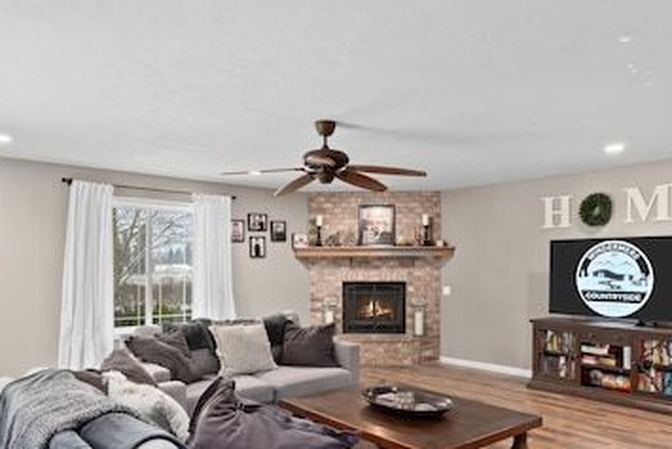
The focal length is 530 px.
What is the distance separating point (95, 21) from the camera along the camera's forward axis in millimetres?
2702

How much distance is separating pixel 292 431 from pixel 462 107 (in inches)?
104

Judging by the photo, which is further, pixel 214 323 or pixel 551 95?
pixel 214 323

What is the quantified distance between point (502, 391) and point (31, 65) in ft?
16.1

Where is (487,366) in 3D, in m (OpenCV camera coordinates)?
(2.03, 1.89, 6.75)

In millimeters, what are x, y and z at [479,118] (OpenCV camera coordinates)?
(1093, -779, 3987)

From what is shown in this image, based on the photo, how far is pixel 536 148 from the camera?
4879mm

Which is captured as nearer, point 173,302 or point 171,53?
point 171,53

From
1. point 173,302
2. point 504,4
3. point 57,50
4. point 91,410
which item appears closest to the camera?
point 91,410

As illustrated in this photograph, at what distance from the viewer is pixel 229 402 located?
2067 millimetres

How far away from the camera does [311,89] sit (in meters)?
3.50

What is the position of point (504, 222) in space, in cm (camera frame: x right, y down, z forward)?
(220, -1, 671)

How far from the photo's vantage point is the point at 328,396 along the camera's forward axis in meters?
3.76

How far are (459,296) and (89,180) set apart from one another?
15.4ft

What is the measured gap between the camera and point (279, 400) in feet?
13.7

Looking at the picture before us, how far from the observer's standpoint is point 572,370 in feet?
17.5

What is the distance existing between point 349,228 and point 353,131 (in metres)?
3.32

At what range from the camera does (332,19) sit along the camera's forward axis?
255cm

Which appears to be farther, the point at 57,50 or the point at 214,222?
the point at 214,222

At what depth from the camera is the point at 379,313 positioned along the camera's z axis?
298 inches

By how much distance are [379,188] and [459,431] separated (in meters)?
2.06

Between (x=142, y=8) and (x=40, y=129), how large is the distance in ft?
8.46

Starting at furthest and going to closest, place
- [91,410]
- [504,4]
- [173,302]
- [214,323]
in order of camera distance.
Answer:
1. [173,302]
2. [214,323]
3. [504,4]
4. [91,410]
